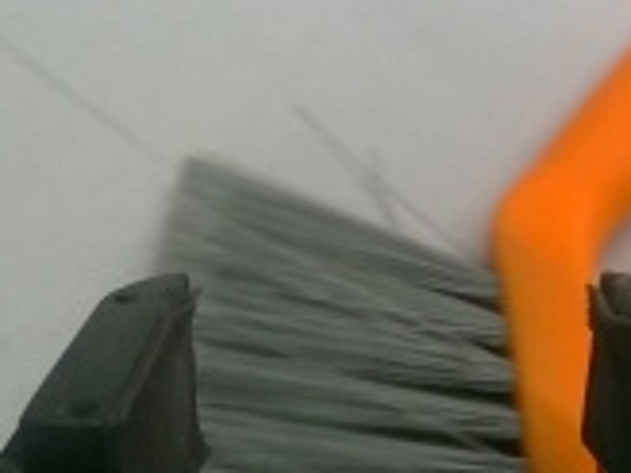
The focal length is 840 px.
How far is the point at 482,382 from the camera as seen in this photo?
0.138 metres

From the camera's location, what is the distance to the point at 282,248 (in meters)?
0.163

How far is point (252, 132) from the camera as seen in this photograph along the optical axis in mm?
179

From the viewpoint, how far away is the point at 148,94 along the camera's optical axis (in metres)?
0.186

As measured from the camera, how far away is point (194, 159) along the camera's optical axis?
6.93 inches

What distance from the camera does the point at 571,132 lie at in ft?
0.549

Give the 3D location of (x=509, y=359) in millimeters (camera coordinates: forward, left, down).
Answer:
(140, -33, 21)

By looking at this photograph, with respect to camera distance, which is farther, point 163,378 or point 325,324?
point 325,324

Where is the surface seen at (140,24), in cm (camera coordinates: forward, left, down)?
(19.7, 4.0, -4.9)

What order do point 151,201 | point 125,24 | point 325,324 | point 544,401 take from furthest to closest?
point 125,24
point 151,201
point 325,324
point 544,401

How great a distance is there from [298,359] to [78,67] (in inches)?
3.56

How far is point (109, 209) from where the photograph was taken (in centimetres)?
17.2

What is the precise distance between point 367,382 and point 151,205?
60 mm

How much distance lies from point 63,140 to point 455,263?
0.288 ft

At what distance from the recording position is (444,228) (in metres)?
0.163

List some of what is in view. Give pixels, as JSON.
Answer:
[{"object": "brush", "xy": [579, 332]}]

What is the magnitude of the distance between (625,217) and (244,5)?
97 millimetres

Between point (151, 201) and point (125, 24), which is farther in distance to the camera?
point (125, 24)
